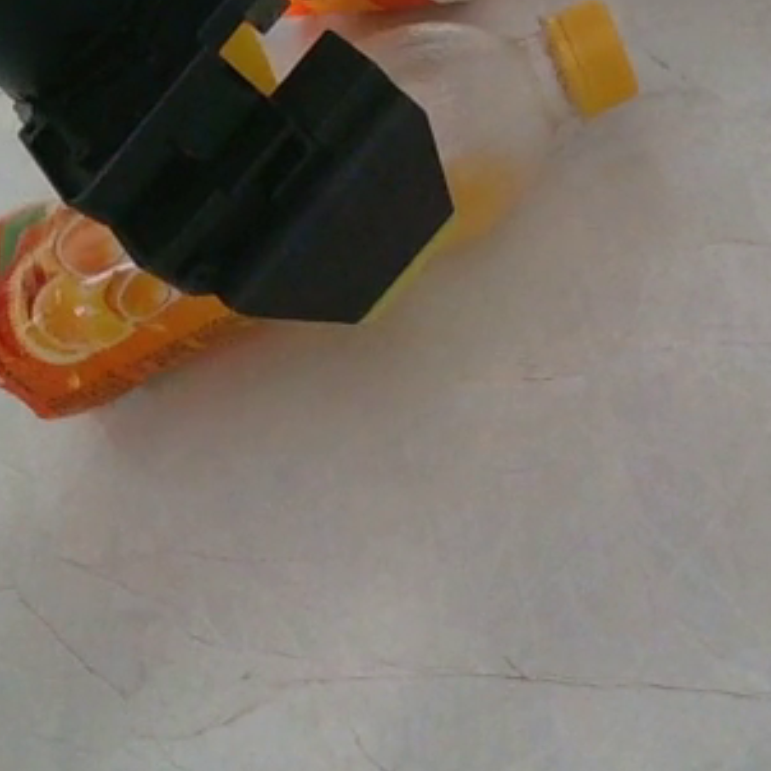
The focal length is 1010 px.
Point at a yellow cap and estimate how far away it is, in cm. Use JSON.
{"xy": [585, 42], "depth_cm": 28.1}
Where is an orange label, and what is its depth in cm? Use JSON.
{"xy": [70, 328], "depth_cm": 28.1}
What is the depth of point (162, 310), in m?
0.28
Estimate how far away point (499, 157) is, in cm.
28.3
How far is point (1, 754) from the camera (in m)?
0.28
